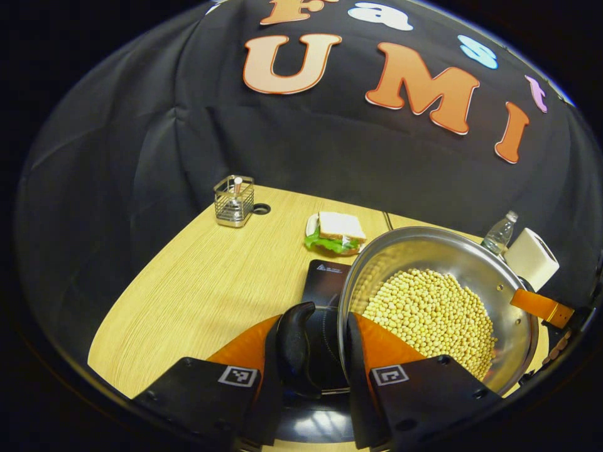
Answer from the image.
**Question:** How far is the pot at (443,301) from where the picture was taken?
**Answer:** 16.3 centimeters

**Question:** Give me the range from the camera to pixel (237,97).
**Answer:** 53.3 centimeters

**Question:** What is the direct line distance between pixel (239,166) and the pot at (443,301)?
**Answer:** 73.7 centimeters

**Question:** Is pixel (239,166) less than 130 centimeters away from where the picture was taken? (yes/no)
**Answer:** yes

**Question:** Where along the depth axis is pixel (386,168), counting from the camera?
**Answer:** 56.9 centimeters

